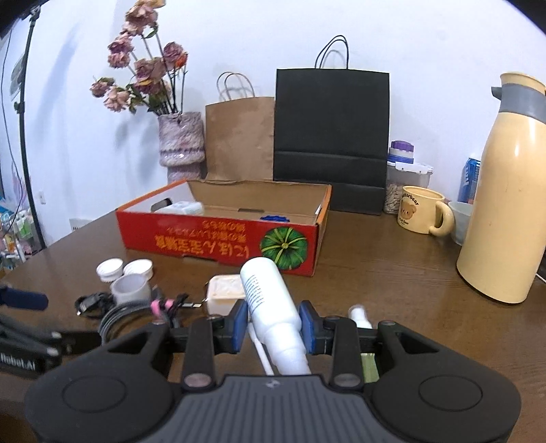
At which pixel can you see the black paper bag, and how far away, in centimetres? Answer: 331,136, 51 cm
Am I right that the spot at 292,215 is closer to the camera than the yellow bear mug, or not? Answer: Nope.
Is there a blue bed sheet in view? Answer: Nope.
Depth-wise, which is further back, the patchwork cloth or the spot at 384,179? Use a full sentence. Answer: This photo doesn't show any patchwork cloth.
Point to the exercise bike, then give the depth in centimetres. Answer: I can't see the exercise bike here.
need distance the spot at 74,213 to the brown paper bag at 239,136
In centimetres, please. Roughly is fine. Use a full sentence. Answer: The spot at 74,213 and the brown paper bag at 239,136 sit about 108 cm from each other.
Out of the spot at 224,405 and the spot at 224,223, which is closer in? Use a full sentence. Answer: Between the spot at 224,405 and the spot at 224,223, the one that comes first in depth is the spot at 224,405.
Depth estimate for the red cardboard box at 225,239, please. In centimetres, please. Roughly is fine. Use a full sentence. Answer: In camera coordinates, the red cardboard box at 225,239 has a depth of 33 cm.
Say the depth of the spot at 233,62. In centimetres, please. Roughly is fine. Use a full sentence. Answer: The depth at the spot at 233,62 is 58 cm.
